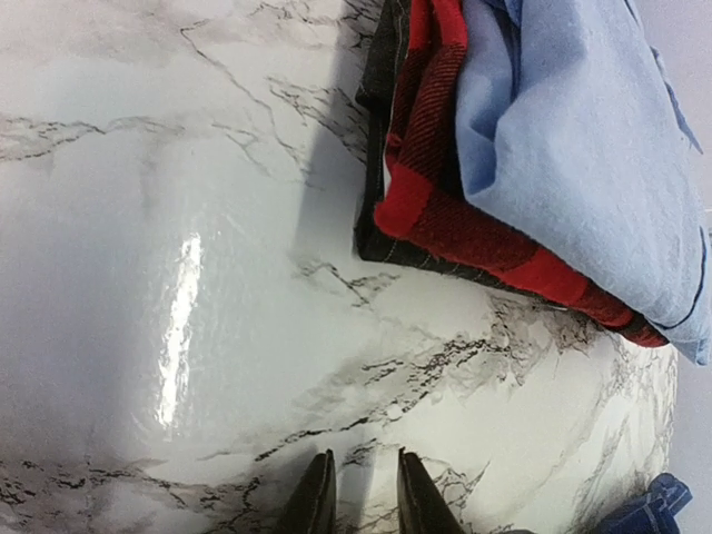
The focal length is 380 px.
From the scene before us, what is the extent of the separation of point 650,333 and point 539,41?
6.27 inches

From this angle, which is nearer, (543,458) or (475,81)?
(475,81)

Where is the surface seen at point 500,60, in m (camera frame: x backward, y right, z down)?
(-0.070, 0.030, -0.047)

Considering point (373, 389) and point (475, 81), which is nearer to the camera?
point (475, 81)

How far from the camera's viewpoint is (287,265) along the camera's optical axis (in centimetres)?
9.9

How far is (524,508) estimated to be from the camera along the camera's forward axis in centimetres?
15.2

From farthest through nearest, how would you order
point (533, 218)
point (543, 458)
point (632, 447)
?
point (632, 447)
point (543, 458)
point (533, 218)

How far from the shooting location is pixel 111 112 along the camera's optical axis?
7.4 cm

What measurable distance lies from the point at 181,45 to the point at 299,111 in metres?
0.04

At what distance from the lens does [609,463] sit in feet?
0.76

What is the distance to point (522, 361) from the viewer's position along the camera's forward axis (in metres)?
0.16

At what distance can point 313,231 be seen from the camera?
105 mm

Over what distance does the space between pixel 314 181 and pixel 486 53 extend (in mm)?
59

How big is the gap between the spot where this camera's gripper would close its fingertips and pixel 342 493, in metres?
0.01

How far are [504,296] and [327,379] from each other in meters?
0.09

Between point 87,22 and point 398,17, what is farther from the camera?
point 398,17

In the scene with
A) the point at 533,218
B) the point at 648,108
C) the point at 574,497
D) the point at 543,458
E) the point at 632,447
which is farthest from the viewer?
the point at 632,447

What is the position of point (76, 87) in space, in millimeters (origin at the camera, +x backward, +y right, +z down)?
(-68, -73, -48)

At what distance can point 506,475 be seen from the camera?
0.476 ft

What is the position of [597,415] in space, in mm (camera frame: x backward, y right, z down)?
(-215, 164, 99)

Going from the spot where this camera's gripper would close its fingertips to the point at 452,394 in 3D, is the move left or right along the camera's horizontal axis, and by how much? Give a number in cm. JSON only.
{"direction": "right", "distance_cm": 3.1}

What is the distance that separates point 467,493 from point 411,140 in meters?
0.13

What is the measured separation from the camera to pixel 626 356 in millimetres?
265

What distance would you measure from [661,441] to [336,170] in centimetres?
56.6

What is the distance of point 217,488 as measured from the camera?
79mm

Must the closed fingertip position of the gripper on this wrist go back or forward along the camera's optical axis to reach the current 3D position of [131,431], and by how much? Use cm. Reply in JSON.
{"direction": "back", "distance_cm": 2.3}

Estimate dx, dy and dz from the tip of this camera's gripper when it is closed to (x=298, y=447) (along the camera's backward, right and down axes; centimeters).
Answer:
(0.0, -1.8, -0.6)
